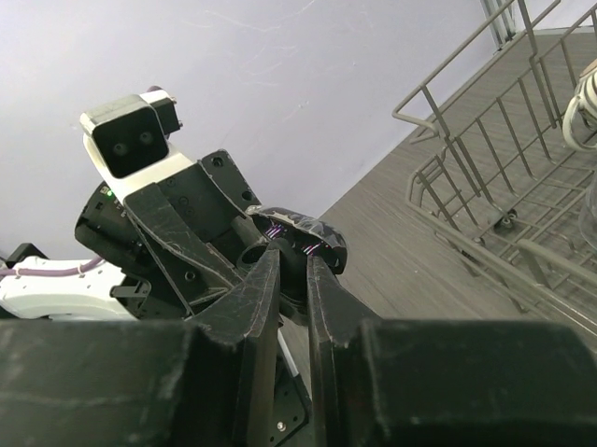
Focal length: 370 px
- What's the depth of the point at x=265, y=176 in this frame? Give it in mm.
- 733 millimetres
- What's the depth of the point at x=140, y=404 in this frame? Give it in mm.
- 30 millimetres
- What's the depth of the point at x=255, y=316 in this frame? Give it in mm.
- 83 millimetres
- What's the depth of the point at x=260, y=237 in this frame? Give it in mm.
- 206 millimetres
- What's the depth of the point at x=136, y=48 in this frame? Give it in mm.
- 574 millimetres
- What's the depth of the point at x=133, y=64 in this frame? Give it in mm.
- 581 millimetres
